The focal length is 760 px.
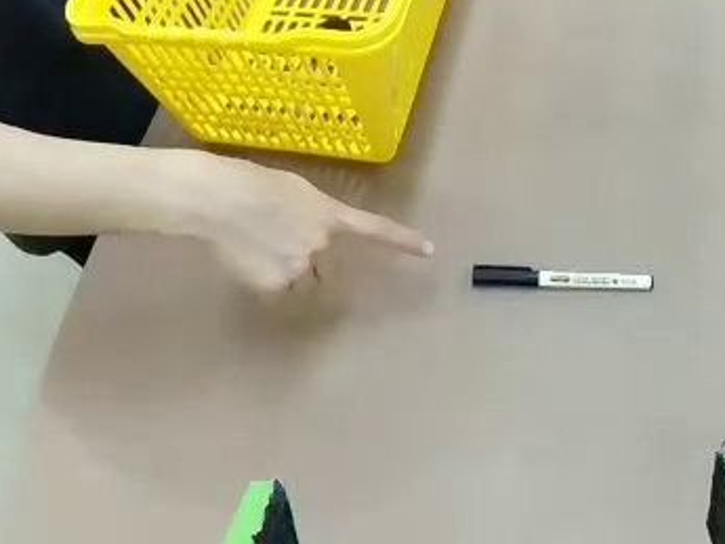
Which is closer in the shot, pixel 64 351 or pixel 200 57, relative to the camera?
pixel 200 57

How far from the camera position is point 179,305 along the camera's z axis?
60.7 centimetres

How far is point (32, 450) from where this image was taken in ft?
1.87

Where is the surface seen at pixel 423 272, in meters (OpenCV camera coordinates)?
(0.047, 0.000, 0.583)

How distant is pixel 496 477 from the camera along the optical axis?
502 mm

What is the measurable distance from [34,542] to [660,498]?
1.545 feet

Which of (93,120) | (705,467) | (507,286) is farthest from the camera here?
(93,120)

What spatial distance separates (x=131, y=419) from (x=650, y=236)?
0.43m

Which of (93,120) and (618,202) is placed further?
(93,120)

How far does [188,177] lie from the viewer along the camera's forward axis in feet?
1.56

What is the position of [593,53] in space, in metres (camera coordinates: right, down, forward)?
(0.209, -0.202, 0.654)

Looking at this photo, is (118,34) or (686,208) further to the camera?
(686,208)

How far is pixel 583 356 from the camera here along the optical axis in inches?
20.85

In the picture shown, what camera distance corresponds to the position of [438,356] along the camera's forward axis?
1.803 ft

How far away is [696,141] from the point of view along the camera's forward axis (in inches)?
23.41

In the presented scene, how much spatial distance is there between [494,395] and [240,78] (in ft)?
0.96

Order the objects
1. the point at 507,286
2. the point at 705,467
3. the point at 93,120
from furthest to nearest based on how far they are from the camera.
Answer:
the point at 93,120, the point at 507,286, the point at 705,467

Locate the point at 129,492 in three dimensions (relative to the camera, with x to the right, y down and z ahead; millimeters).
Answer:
(-180, 165, 542)

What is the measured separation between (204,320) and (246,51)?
0.22 m

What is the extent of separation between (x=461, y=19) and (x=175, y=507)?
503mm

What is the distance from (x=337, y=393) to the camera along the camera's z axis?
55.0 cm

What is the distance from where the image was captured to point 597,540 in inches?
18.50

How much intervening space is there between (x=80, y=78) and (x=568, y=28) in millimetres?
484
